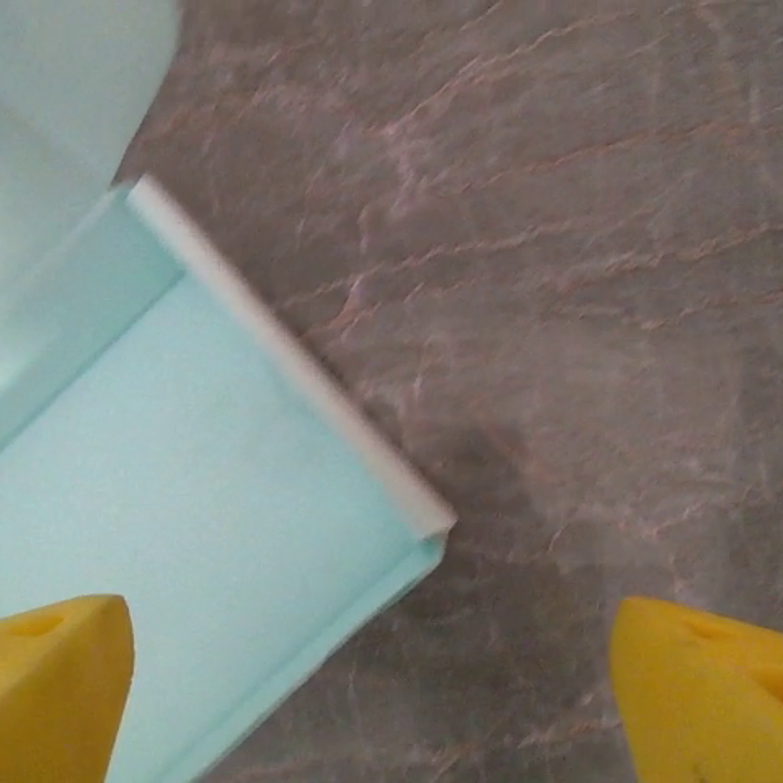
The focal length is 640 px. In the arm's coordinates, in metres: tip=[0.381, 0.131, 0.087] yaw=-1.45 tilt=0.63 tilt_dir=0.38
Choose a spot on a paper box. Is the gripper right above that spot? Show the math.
Paper box: at (136, 490)
Going straight down, the gripper lands at: (422, 566)
Gap right in the picture ≈ -0.078 m
Gap up in the picture ≈ 0.019 m
Picture right, in the arm's axes = (cos(yaw), sin(yaw)) = (cos(-1.45), sin(-1.45)) = (0.121, -0.993)
Picture up, in the arm's axes = (-sin(yaw), cos(yaw)) = (0.993, 0.121)
Move = gap right · picture right + gap up · picture up = -0.078 · (0.121, -0.993) + 0.019 · (0.993, 0.121) = (0.009, 0.080) m
New position = tip + move = (0.381, 0.131) + (0.009, 0.080) = (0.390, 0.211) m
Length of the move = √(0.009² + 0.080²) = 0.081 m
Lined up (within 0.02 m)? 0.081 ≥ 0.02, so no
